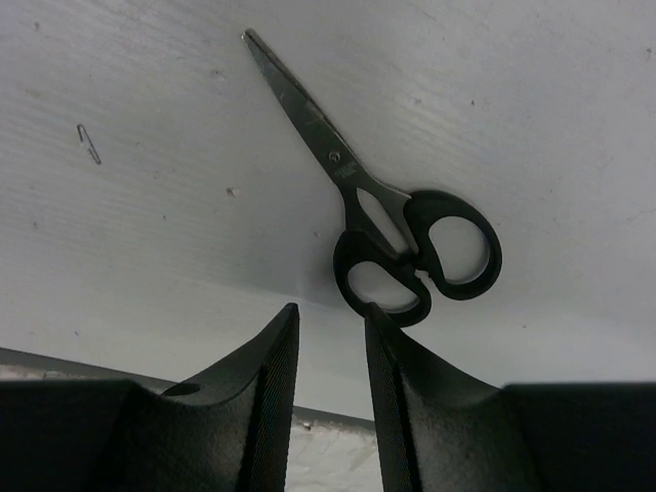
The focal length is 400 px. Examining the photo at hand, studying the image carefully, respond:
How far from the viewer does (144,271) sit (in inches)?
5.82

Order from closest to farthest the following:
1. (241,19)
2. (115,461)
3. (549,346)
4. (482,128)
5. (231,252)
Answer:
(115,461) → (241,19) → (482,128) → (231,252) → (549,346)

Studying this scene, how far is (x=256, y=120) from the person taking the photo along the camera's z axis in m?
0.113

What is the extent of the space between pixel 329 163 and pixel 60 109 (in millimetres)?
75

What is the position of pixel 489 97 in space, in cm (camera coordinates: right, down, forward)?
(4.3, -4.3, 11.2)

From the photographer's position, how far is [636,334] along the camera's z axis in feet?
0.608

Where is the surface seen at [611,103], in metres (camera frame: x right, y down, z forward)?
(0.079, -0.043, 0.114)

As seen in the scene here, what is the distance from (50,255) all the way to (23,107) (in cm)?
5.5

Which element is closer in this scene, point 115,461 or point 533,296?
point 115,461

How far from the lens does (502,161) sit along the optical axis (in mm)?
124

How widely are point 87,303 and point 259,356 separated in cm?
10.3

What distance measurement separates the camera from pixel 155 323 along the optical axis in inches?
6.55

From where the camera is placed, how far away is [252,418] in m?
0.062

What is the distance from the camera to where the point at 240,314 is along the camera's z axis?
0.165 metres

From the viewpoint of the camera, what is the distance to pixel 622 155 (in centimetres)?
12.5

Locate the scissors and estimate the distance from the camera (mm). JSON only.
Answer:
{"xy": [347, 172], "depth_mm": 123}

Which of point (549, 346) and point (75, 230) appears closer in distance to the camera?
point (75, 230)

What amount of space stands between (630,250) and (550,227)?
0.037 metres
